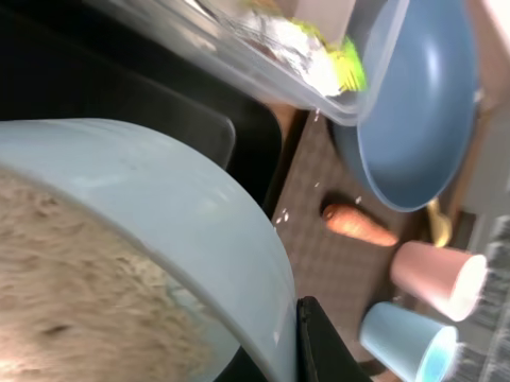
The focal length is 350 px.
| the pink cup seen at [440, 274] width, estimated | 2.5 inches |
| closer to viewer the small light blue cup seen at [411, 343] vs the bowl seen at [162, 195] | the bowl |
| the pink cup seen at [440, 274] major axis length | 3.9 inches |
